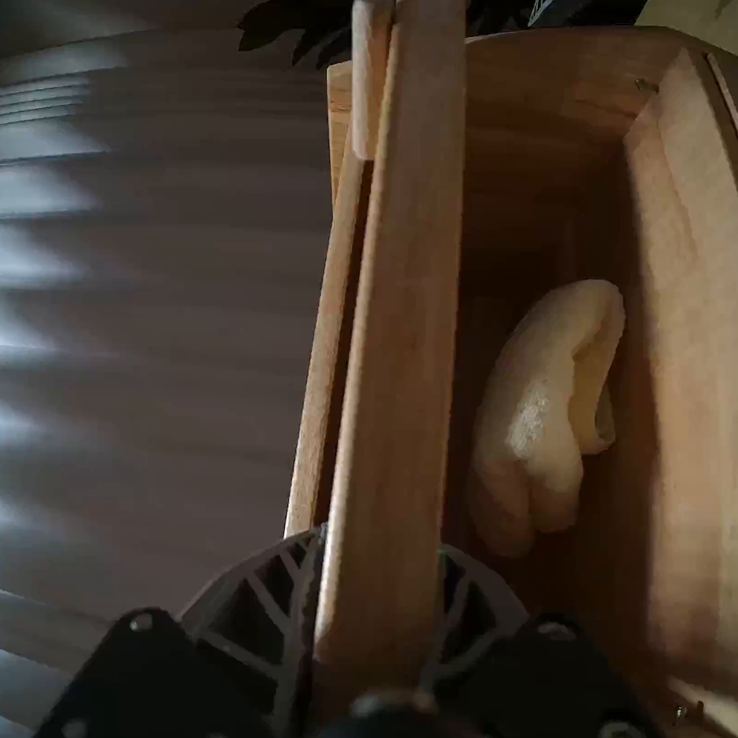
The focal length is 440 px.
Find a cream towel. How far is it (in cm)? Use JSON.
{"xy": [541, 418], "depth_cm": 26.2}
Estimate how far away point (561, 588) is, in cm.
34.5
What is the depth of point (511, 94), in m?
0.280
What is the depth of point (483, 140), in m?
0.322
